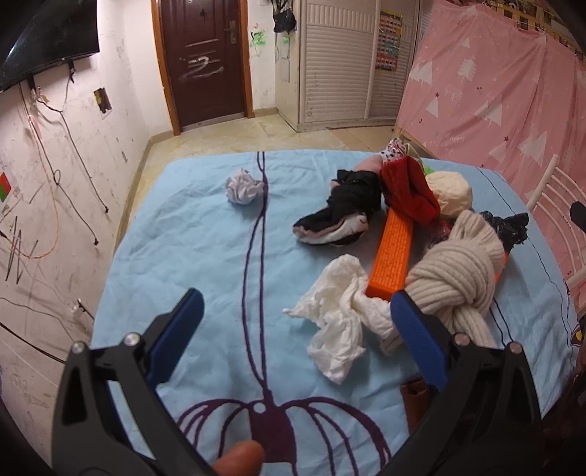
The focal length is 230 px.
### Which is nearest the camera out of the orange box at x=394, y=253 and the knotted cream knit at x=458, y=286? Format: JSON
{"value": "knotted cream knit"}

### The red garment at x=407, y=190 or the small white paper ball at x=244, y=186: which one is nearer the camera? Format: JSON
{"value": "red garment"}

### How far from the camera would you say the crumpled white tissue at x=339, y=315 is (centimeters)? Format: JSON
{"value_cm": 12.3}

